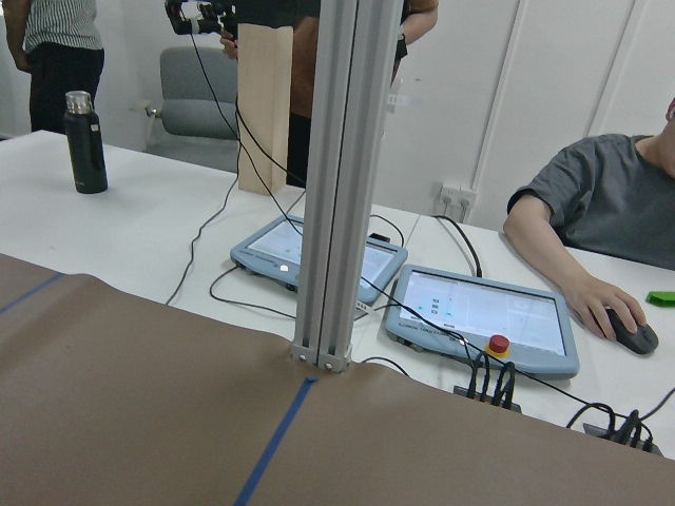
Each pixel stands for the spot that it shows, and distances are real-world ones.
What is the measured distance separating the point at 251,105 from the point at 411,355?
2.327 ft

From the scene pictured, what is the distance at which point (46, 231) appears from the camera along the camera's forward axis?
984mm

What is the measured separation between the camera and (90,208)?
42.82 inches

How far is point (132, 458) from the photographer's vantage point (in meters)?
0.45

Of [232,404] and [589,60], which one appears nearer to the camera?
[232,404]

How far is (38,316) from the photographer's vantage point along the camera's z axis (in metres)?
0.61

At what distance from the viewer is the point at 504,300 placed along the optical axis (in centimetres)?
87.1

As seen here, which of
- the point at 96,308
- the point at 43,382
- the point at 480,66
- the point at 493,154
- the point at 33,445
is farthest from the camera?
the point at 493,154

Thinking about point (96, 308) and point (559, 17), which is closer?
point (96, 308)

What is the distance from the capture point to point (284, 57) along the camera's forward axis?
43.52 inches

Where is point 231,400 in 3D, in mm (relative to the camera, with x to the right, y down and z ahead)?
(-115, 159, 521)

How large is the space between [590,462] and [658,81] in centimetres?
200.9

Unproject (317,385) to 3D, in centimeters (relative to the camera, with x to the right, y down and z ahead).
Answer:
(-2.4, 15.1, 55.0)

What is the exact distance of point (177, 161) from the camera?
1380mm

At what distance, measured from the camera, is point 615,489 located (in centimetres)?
47.0

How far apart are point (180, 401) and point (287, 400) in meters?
0.11

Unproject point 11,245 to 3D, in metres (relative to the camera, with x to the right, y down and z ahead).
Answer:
(-0.626, -0.012, 0.928)

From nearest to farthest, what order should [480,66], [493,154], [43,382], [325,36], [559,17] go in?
1. [325,36]
2. [43,382]
3. [559,17]
4. [480,66]
5. [493,154]

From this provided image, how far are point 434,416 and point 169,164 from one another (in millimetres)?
1094

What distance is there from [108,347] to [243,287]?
329mm

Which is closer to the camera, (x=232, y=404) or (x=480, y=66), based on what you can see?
(x=232, y=404)

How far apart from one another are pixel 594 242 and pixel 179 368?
0.99m

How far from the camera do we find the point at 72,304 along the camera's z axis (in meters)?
0.63
